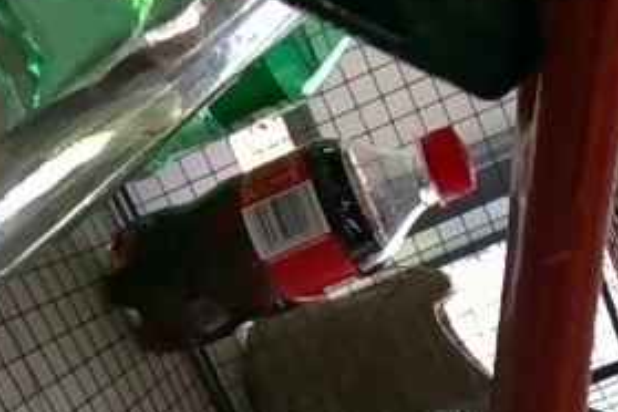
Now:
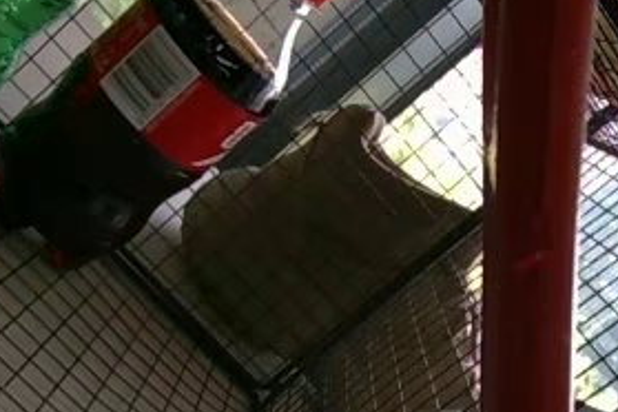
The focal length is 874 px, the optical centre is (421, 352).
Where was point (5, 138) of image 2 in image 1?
[139, 228]
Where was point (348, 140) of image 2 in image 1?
[425, 304]
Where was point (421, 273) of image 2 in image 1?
out of view
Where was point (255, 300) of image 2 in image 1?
out of view
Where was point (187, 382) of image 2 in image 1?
out of view
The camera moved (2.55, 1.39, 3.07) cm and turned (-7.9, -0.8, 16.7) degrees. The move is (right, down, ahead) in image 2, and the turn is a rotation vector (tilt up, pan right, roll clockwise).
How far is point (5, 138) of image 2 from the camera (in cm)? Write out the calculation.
Match in image 1: (139, 228)
Lens distortion: small
Corrected for the turn = (139, 228) rotated by (7.9, 0.8, -16.7) degrees = (104, 192)
Shift in x = 104 - 5 = 99 px
Pixels from centre = 104 - 421 = -317 px
Depth = (focal length * move right - pixels from centre * move ahead) / shift = (874 * 2.55 - (-317) * 3.07) / 99 = (2228.7 - (-973.19)) / 99 = 3201.89 / 99 = 32.3 cm
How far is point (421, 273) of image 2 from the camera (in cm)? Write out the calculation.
Match in image 1: out of view, so can't triangulate
Depth ≈ 41.8 cm
